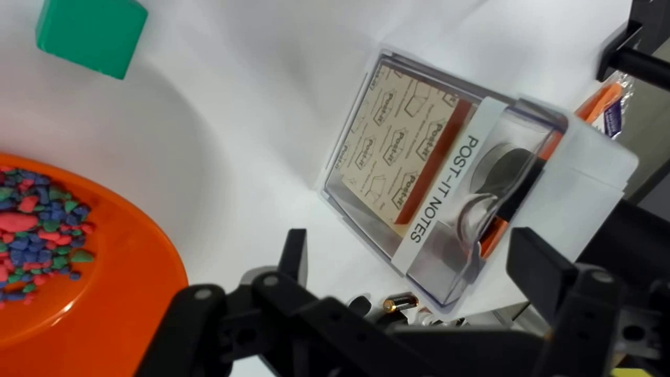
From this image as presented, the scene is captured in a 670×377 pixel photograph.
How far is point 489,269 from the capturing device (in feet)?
0.622

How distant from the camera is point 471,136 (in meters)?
0.188

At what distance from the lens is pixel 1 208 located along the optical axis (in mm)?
171

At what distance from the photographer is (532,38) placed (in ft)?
1.092

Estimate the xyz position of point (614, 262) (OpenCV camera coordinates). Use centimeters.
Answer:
(23.2, 5.9, 32.2)

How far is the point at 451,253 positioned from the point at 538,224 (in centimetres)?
4.5

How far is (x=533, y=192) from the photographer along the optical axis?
0.174 metres

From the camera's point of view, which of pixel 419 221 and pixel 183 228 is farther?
pixel 183 228

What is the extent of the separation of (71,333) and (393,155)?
0.208 metres

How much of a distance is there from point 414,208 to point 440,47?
13.7 cm

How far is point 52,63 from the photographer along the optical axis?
0.539 ft

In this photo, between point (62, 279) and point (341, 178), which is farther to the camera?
point (341, 178)

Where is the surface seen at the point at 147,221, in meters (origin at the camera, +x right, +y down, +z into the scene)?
(-0.076, 0.012, 0.153)

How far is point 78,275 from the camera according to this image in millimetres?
210

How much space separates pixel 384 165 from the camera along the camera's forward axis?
0.235 metres

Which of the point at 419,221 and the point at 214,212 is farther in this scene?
the point at 214,212

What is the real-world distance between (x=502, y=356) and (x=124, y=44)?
16.6 cm
